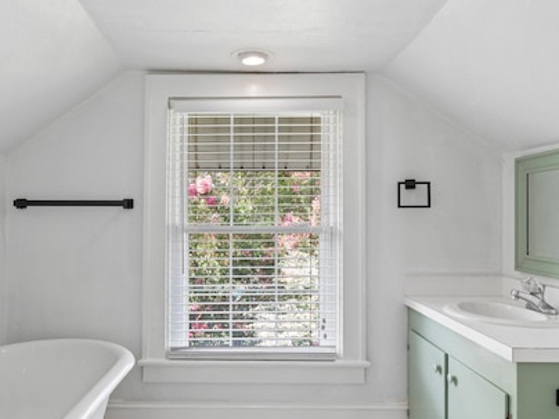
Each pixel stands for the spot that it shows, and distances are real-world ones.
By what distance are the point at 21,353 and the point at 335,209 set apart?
181cm

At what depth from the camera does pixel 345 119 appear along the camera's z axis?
263 cm

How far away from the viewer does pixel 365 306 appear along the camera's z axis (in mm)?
2611

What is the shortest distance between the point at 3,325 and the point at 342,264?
1925mm

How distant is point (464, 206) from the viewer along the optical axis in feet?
8.76

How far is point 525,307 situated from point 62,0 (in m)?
2.43

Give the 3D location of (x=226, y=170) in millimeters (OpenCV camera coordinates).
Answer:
(-301, -217, 2610)

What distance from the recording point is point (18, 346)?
2288 mm

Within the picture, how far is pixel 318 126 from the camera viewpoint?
2.67 meters

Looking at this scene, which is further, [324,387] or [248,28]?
[324,387]

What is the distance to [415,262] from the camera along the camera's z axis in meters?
2.65

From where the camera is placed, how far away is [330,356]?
102 inches

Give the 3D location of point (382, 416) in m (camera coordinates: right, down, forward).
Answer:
(0.57, 1.15, 2.60)

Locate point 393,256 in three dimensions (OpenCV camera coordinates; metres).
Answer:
(0.63, 0.26, 2.65)

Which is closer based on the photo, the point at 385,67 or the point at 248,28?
the point at 248,28

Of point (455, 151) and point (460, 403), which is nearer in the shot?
point (460, 403)

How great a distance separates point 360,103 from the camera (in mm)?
2623

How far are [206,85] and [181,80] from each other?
0.46 feet

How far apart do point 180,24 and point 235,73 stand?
0.64 meters

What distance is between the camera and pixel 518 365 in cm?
162

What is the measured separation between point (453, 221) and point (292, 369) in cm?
121
